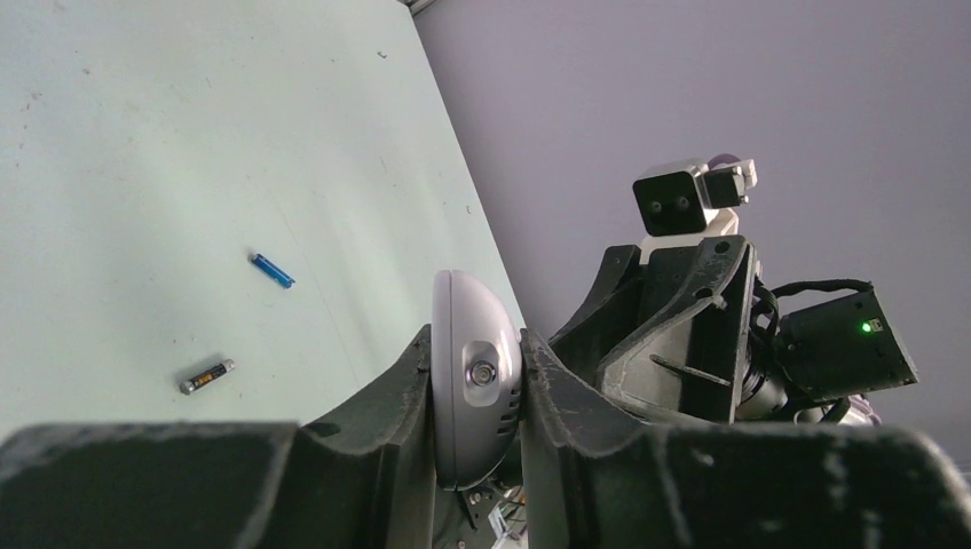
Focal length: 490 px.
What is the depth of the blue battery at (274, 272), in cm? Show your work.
True size ≈ 4.4 cm
Opposite edges: (252, 255), (291, 285)
Size in the image = sqrt((291 - 252)^2 + (285 - 255)^2) = 49 px
Distance = focal length * true size / size in the image = 490 * 4.4 / 49 = 44.0 cm
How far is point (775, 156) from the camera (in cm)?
73.8
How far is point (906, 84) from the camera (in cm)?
66.2
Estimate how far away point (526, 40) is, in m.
0.871
